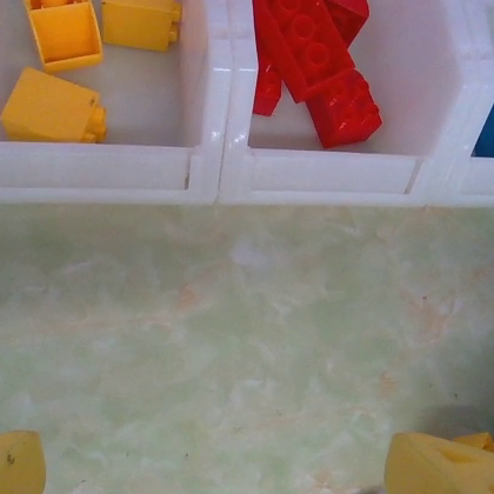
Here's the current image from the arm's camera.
If fog creeps into the image from the bottom edge, which of the yellow lego located at column 48, row 108 or the yellow-orange lego located at column 64, row 24 is swallowed first? Answer: The yellow lego
Sliding the yellow lego located at column 48, row 108 straight sideways out of the frame, which way is the longer trip, right or left? Answer: Right
